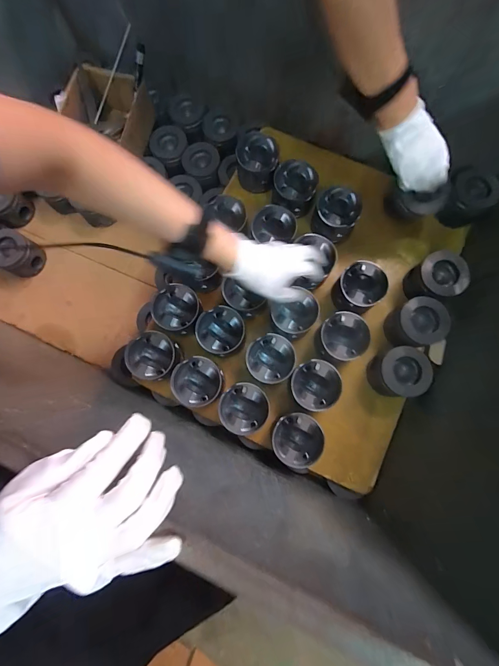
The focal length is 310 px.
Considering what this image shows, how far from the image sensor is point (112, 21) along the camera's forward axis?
73.6 cm

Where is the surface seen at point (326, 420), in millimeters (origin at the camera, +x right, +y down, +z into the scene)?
(144, 165, 578)

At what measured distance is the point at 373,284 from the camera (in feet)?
2.021

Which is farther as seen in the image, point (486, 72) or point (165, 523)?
point (486, 72)

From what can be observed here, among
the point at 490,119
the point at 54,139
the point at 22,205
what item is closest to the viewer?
the point at 54,139

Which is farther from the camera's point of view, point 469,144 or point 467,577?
point 469,144

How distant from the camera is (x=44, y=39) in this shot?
86.1 centimetres

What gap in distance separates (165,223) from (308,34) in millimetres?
515

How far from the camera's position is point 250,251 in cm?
44.4

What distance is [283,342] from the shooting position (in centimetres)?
56.6

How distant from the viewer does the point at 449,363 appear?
1.810 feet

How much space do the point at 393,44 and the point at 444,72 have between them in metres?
0.160

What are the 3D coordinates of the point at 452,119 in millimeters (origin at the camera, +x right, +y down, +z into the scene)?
(355, -374, 539)

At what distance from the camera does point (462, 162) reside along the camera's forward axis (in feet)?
1.935

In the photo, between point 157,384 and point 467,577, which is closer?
point 467,577

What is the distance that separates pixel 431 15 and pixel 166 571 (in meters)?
0.935

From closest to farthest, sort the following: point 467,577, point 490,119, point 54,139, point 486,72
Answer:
point 54,139 < point 467,577 < point 486,72 < point 490,119

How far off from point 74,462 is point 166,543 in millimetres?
87

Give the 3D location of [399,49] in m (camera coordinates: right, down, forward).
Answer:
(0.196, -0.369, 0.401)

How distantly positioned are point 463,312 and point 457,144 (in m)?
0.313

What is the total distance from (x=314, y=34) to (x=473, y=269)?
56.9cm

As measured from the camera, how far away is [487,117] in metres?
0.519

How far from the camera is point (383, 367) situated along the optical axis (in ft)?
1.845
